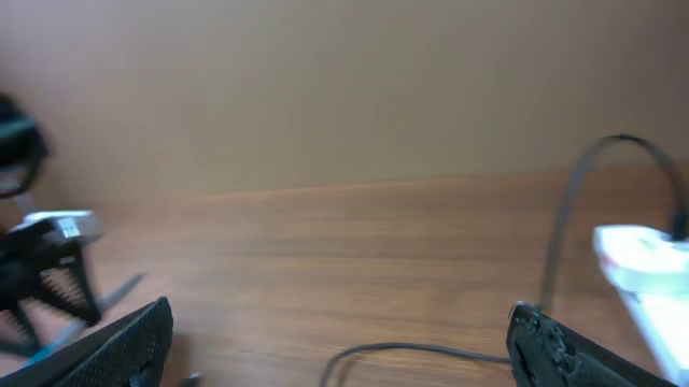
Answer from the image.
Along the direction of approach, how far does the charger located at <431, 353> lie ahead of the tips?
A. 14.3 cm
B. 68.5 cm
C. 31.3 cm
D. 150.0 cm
A. 14.3 cm
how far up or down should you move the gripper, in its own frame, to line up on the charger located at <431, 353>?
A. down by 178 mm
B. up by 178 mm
A. down by 178 mm
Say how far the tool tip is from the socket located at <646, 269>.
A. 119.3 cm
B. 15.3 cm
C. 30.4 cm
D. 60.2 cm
C. 30.4 cm
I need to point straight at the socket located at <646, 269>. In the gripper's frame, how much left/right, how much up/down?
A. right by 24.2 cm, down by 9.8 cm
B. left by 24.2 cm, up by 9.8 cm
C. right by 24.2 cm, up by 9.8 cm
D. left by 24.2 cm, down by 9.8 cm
A. right by 24.2 cm, down by 9.8 cm
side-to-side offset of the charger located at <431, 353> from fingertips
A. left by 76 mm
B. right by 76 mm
B. right by 76 mm
